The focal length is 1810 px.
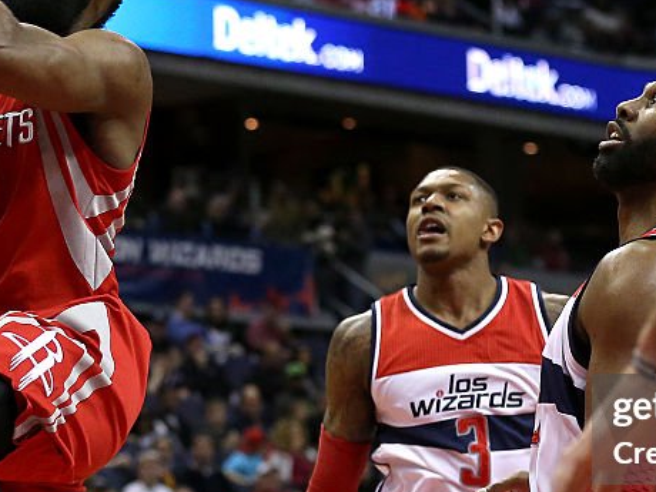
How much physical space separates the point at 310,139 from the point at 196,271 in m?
7.56

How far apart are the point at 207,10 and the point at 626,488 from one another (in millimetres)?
18265

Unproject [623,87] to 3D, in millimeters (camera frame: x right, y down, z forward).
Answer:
(4098, -2197, 24966)

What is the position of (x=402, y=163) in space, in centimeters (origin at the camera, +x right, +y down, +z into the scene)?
(115, -127, 2794)

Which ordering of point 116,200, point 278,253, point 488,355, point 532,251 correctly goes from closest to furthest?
point 116,200
point 488,355
point 278,253
point 532,251

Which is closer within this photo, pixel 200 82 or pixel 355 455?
pixel 355 455

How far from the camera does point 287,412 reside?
17485mm

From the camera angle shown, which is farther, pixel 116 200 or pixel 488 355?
pixel 488 355

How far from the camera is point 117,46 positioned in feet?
15.5

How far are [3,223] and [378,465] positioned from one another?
1.93 meters

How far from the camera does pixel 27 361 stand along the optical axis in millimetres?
4533

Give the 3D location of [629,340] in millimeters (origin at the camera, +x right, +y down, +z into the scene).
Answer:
(638, 199, 3806)

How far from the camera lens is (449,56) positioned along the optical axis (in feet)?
77.3

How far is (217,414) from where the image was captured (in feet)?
55.2

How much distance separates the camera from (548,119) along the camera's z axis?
2460cm

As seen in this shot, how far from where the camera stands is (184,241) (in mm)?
20703

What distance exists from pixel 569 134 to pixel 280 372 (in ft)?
25.6

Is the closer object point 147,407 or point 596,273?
point 596,273

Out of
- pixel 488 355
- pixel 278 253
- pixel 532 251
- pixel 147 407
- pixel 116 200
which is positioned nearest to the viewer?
pixel 116 200

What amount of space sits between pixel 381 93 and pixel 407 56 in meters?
0.58

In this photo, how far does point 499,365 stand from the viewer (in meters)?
6.12

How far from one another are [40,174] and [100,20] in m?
0.52

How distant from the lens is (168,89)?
24.4 metres
